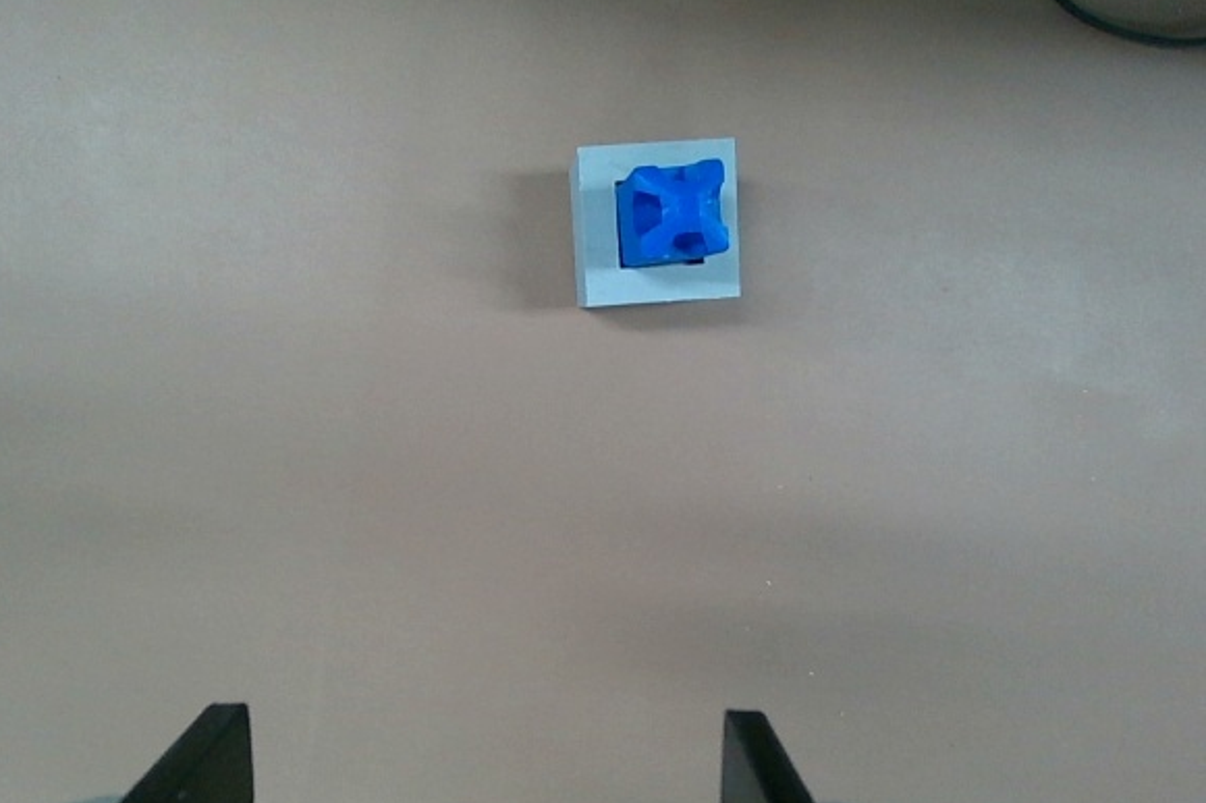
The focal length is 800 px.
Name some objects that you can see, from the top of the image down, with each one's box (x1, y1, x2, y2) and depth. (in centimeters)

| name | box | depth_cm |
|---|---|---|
| blue plastic block | [571, 139, 741, 307] | 45.3 |
| blue plastic block | [616, 160, 731, 268] | 42.3 |

